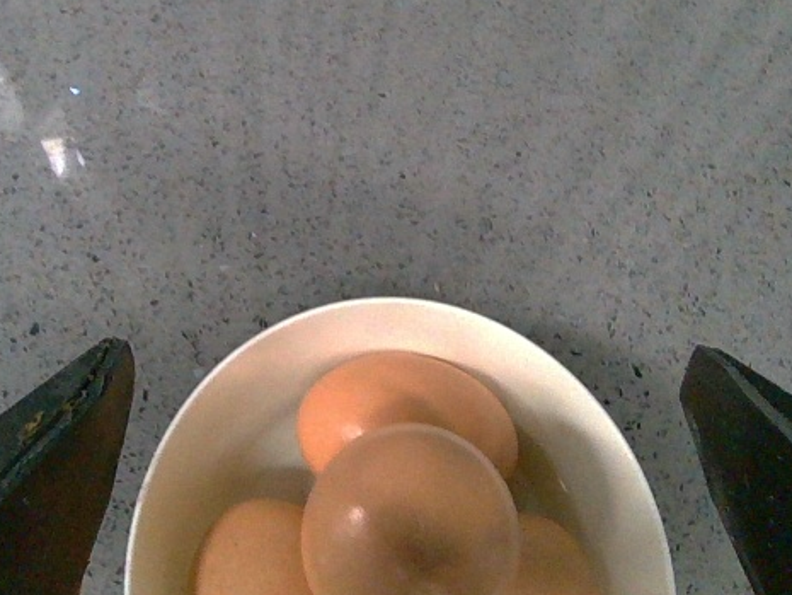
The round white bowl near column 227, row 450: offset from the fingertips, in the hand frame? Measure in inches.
The fingertips need to go 1.4 in to the left, 2.5 in down and 1.5 in forward.

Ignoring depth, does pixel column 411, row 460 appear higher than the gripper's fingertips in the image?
No.

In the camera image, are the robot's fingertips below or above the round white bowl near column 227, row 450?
The robot's fingertips appear above the round white bowl near column 227, row 450 in the camera image.

